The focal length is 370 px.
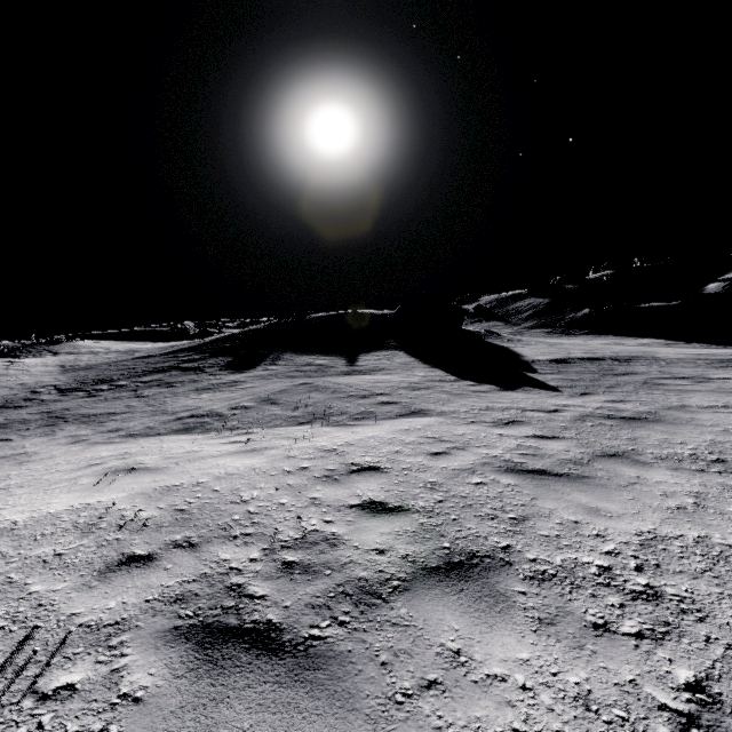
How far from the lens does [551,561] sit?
3.20 meters

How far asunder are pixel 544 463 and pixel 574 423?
107 inches

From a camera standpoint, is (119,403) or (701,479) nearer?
(701,479)

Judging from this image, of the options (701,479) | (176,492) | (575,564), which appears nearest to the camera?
(575,564)

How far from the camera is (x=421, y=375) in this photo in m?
14.8

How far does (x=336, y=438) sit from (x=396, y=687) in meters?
4.67

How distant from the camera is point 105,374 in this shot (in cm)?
2117

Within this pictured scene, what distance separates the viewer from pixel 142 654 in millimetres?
2248

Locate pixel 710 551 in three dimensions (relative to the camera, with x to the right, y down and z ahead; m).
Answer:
(3.11, 1.68, 3.30)

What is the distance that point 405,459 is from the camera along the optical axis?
18.1ft

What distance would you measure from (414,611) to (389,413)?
6.40 metres

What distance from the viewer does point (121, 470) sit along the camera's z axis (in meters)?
5.49

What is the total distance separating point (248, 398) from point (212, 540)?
8601 millimetres

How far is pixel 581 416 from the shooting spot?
7.98m

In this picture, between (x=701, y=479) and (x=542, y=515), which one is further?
(x=701, y=479)

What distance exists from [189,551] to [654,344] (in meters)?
49.6

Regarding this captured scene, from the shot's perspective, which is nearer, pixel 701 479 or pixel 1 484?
pixel 701 479

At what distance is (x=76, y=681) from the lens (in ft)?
6.81

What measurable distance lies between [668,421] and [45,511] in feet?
33.5

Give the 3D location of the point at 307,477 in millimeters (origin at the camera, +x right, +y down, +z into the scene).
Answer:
(-771, 1460, 4793)

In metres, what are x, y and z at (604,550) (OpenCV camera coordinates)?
(2.18, 1.69, 3.34)

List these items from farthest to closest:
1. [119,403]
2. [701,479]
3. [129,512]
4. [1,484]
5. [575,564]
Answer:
[119,403]
[1,484]
[701,479]
[129,512]
[575,564]

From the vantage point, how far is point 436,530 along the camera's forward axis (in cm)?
364
